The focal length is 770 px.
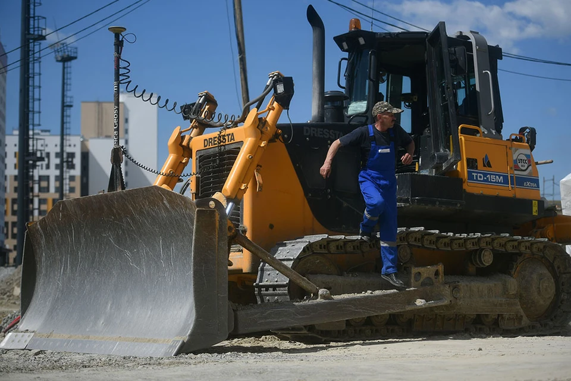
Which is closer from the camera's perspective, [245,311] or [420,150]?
[245,311]

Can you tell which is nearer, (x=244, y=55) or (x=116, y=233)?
(x=116, y=233)

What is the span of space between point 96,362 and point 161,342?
55cm

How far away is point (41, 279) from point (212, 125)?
100 inches

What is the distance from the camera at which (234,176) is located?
24.9 feet

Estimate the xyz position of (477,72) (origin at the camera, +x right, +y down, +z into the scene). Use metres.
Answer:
(2.25, -1.38, 9.04)

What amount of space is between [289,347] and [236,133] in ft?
7.55

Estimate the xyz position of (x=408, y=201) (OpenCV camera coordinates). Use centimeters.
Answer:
(133, 12, 832)

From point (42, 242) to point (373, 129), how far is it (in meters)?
3.60

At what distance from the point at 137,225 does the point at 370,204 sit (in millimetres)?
2266

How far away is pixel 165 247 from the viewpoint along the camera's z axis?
22.1 ft

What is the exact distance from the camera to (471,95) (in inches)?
359

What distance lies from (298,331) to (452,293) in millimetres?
1962

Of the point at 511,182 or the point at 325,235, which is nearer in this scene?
the point at 325,235

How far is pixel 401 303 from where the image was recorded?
767 centimetres

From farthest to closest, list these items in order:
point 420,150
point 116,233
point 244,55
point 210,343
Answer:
point 244,55, point 420,150, point 116,233, point 210,343

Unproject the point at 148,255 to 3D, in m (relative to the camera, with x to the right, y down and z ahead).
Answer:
(-1.23, 0.58, 6.90)

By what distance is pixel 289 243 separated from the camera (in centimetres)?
764

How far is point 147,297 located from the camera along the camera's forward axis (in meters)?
6.72

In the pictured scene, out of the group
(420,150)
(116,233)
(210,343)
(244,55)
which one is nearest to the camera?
(210,343)

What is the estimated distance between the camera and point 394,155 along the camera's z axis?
25.7 ft

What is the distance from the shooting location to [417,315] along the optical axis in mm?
8234

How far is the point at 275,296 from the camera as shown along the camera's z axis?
7.14 metres
